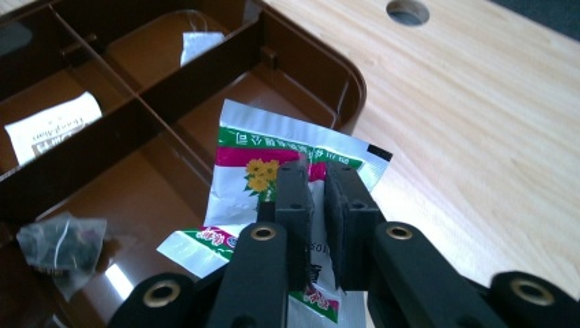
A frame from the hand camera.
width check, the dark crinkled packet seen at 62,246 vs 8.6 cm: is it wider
No.
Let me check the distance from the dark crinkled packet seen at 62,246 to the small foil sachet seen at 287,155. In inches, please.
6.5 in.
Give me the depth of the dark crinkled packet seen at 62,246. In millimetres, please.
180 mm.
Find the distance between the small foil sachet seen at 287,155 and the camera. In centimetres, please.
10.7 cm.
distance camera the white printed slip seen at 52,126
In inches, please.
9.7 in.
